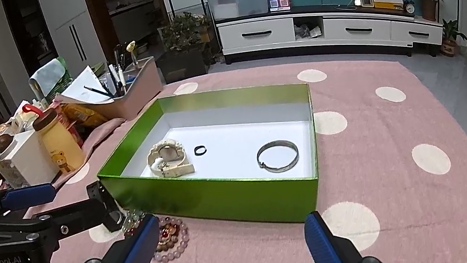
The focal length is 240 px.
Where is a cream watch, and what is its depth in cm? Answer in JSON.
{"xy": [170, 158], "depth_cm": 38.5}
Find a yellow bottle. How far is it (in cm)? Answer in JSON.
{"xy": [66, 154], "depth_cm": 41.5}
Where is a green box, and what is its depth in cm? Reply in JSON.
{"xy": [263, 200], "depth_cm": 24.1}
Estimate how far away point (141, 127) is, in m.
0.38
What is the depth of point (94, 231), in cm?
30.6
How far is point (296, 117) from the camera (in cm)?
39.7
